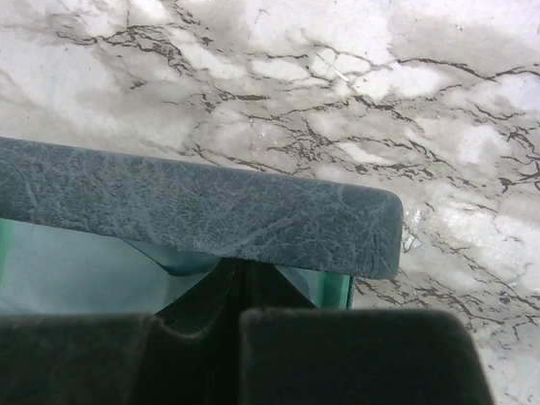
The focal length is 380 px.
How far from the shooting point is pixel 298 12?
0.157m

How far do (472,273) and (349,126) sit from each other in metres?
0.074

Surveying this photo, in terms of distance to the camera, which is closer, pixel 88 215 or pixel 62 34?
pixel 88 215

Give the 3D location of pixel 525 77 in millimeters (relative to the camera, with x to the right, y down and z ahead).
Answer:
(98, -48, 145)

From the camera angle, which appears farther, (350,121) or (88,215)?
(350,121)

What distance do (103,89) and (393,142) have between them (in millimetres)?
129

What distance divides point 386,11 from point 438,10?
20 millimetres

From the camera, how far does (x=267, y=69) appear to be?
15.9 cm

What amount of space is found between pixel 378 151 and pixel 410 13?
5.8 centimetres

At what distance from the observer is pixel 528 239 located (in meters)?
0.144

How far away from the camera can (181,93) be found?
164mm

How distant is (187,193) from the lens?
0.246 ft

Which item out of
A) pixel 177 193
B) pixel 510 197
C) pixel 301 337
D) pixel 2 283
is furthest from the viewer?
pixel 2 283

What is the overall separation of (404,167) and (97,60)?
142 mm

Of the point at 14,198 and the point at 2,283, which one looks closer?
the point at 14,198

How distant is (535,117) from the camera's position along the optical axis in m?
0.144

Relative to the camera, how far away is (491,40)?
0.147m

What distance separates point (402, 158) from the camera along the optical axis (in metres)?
0.150

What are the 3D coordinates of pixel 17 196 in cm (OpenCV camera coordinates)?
(-5.2, -0.1, 7.7)

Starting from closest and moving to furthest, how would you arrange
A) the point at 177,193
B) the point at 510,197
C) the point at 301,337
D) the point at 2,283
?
the point at 301,337
the point at 177,193
the point at 510,197
the point at 2,283

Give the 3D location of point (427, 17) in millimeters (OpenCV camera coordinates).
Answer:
(63, -74, 150)

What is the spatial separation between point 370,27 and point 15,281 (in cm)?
18.6

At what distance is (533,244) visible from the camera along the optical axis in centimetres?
14.3
